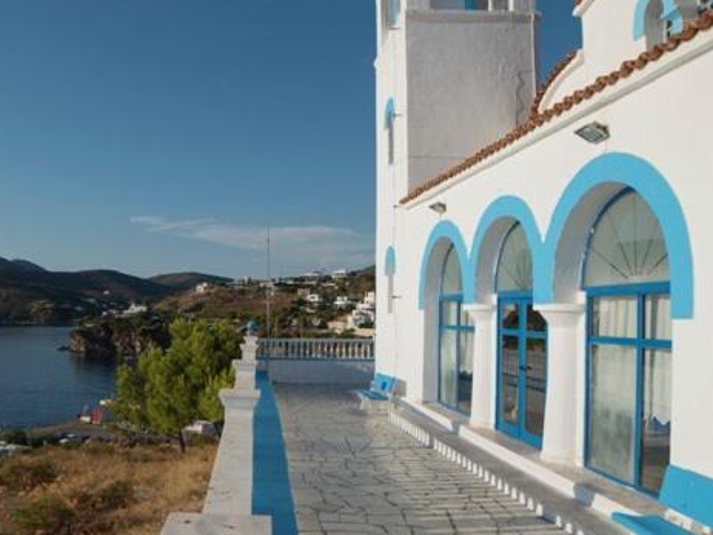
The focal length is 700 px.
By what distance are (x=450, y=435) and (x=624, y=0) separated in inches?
217

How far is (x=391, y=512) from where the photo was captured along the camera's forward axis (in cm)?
643

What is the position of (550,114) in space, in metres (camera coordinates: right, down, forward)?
(1.77, -1.44, 7.11)

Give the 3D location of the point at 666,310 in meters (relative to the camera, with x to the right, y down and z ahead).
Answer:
(2.35, 0.34, 6.03)

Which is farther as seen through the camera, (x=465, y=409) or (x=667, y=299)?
(x=465, y=409)

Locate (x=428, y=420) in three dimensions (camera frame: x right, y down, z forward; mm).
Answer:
(937, 2156, 10206)

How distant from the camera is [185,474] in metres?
9.59

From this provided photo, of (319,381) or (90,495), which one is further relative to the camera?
(319,381)

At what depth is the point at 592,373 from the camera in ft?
23.0

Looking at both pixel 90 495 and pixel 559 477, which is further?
pixel 90 495

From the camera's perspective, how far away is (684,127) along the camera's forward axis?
523 cm

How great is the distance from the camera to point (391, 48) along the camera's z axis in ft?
40.9

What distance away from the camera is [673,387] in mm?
5374

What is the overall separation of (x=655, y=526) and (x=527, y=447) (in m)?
2.92

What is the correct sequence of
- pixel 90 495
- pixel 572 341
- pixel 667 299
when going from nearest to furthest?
1. pixel 667 299
2. pixel 572 341
3. pixel 90 495

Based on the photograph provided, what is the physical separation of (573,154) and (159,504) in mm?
5947

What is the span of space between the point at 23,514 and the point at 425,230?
22.8 ft

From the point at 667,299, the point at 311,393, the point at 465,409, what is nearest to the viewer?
the point at 667,299

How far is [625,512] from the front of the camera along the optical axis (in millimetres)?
5523

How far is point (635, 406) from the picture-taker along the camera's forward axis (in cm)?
630

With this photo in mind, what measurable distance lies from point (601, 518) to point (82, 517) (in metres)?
5.64

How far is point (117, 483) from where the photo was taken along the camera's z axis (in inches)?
366

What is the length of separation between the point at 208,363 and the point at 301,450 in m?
8.64
